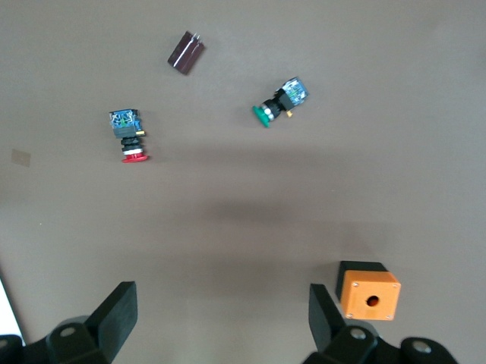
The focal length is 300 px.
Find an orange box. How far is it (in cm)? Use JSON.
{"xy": [370, 292], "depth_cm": 46.4}
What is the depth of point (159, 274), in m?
0.527
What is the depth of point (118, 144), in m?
0.466
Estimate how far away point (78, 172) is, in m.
0.478
